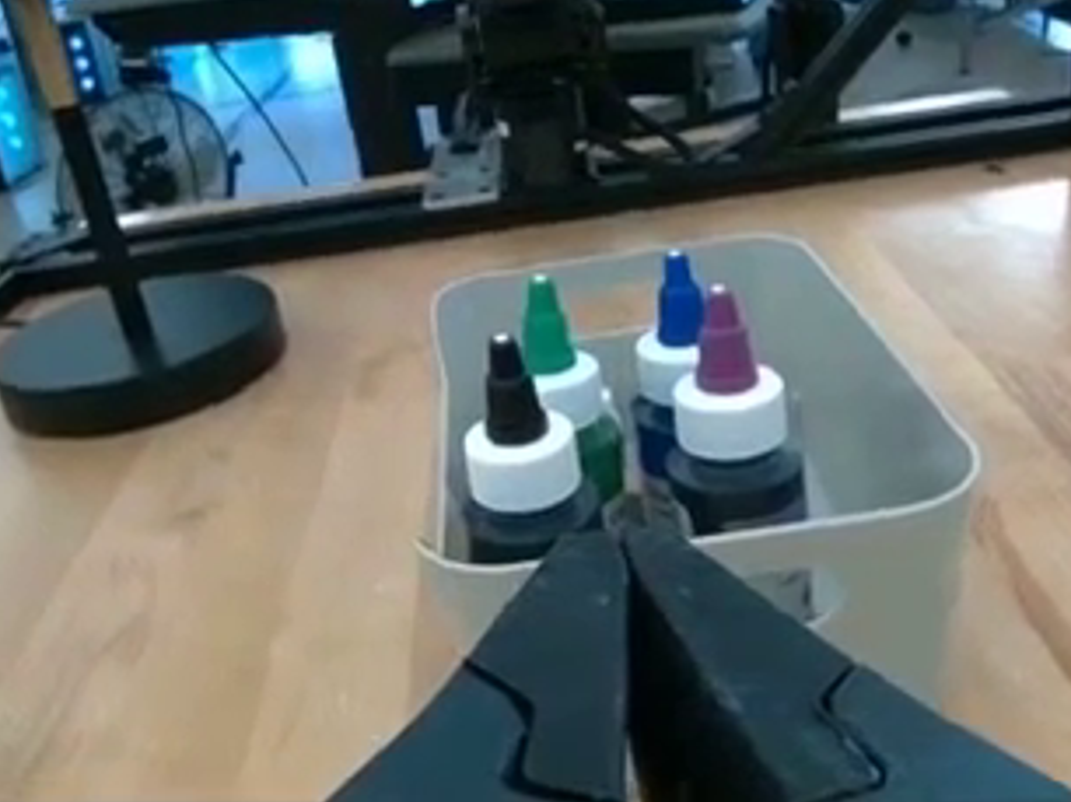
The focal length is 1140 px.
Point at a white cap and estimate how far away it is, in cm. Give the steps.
Location: (729, 429)
Endpoints: (677, 413), (785, 413)
Apparent size = 785 − 677 = 108 px
Real size ≈ 2.6 cm
Depth = focal length × real size / apparent size = 1140 × 2.6 / 108 = 27.4 cm
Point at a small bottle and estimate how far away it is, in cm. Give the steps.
Location: (530, 506)
Endpoints: (463, 450), (575, 450)
Apparent size = 575 − 463 = 112 px
Real size ≈ 2.7 cm
Depth = focal length × real size / apparent size = 1140 × 2.7 / 112 = 27.5 cm
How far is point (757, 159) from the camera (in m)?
0.75
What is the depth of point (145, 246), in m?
0.78
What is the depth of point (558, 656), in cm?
7.7
